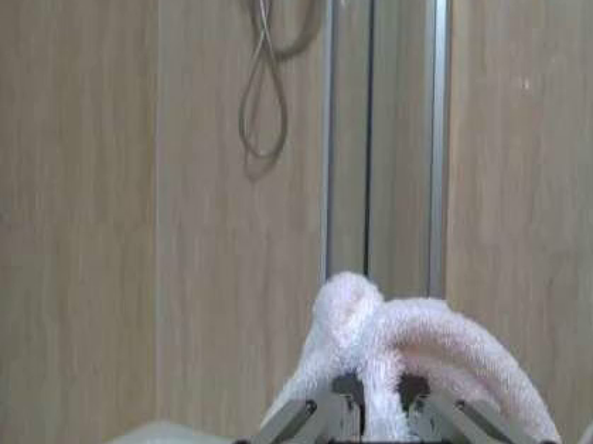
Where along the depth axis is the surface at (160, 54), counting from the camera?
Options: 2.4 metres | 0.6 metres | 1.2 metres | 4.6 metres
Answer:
1.2 metres
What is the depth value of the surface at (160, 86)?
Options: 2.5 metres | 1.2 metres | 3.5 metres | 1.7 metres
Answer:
1.2 metres
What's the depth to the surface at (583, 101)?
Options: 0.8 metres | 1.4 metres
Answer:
0.8 metres
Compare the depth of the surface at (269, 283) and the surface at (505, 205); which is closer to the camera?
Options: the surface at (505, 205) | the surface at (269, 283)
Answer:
the surface at (505, 205)
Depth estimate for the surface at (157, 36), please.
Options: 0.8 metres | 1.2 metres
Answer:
1.2 metres
